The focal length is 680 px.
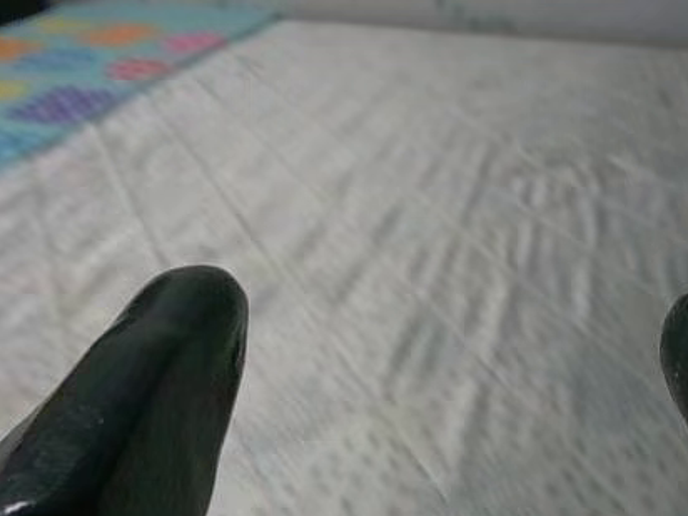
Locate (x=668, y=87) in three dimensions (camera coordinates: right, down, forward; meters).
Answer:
(0.533, -0.281, 1.067)

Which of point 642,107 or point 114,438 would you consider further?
point 642,107

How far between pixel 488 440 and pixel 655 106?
0.750 m

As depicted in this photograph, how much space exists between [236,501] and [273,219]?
1.226 feet

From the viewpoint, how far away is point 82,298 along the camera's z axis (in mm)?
660

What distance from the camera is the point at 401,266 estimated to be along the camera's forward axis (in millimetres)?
665

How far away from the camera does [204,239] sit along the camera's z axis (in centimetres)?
73.4

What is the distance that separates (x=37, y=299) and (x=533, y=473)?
47.8 cm

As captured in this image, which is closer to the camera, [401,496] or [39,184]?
[401,496]

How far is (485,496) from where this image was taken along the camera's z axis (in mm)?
430

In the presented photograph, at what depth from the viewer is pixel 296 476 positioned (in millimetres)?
456

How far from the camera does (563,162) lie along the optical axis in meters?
0.850

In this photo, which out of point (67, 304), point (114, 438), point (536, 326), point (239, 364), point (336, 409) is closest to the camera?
point (114, 438)

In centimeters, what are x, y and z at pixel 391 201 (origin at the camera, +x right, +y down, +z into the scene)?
(5.6, -6.5, 78.2)

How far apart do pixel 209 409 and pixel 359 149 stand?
83.9 centimetres

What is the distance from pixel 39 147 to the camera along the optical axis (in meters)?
0.984

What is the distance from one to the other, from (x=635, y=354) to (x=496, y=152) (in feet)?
1.347

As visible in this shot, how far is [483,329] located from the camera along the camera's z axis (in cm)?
57.4

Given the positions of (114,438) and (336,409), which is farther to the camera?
(336,409)

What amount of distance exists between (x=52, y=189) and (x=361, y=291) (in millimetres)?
452

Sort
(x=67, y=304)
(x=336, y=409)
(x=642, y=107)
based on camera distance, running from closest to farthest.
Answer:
(x=336, y=409) → (x=67, y=304) → (x=642, y=107)

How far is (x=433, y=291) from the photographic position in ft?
2.054

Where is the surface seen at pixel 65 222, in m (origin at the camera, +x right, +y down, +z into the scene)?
(-0.308, -0.039, 0.792)
